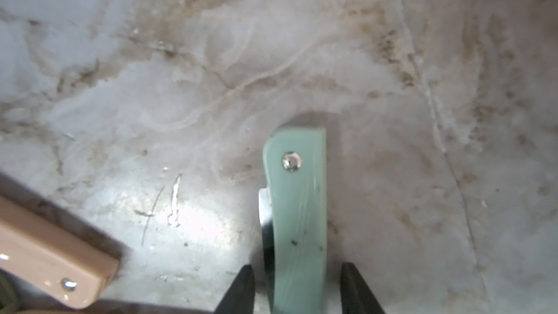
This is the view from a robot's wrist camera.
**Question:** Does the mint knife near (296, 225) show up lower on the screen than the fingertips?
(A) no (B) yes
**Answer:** A

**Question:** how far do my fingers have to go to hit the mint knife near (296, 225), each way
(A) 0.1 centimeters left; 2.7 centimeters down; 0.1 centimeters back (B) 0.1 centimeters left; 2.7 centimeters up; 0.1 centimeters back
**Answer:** B

